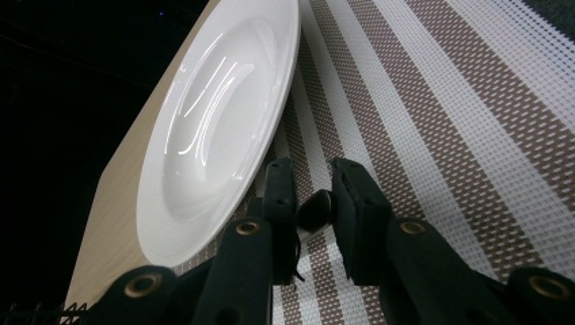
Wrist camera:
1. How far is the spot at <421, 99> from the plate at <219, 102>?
Around 0.188 metres
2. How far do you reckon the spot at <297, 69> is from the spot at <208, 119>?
Around 0.113 metres
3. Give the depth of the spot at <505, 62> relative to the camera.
Around 0.099 metres
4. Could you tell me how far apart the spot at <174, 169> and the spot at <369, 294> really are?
Around 0.204 metres
